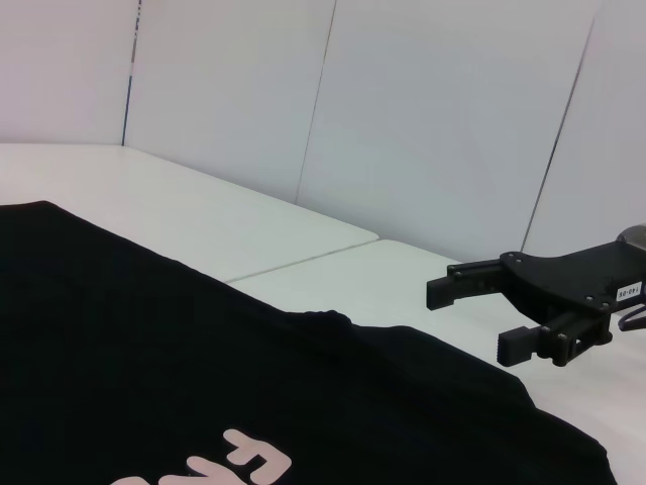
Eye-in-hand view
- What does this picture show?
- It shows a black cloth with pale pink printed shapes lying on a white surface in front of white panels, with a black two-fingered gripper coming in from the right.
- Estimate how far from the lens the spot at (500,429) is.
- 437 millimetres
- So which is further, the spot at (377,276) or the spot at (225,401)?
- The spot at (377,276)
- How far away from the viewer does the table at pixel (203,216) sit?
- 823 millimetres
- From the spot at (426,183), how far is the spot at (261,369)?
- 548 millimetres
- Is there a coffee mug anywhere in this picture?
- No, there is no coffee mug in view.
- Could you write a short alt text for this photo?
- A black robot gripper reaches in beside dark fabric with pale pink markings, spread on a white surface.
